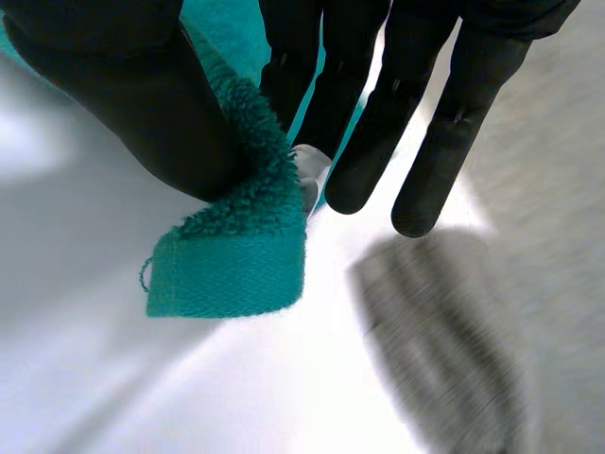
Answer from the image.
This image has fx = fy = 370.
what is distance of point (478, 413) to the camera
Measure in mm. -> approx. 239 mm
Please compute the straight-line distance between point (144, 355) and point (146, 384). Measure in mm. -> approx. 13 mm
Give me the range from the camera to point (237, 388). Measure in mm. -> approx. 193 mm
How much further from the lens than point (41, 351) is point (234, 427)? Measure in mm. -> approx. 44 mm
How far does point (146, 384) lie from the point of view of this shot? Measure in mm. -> approx. 163 mm
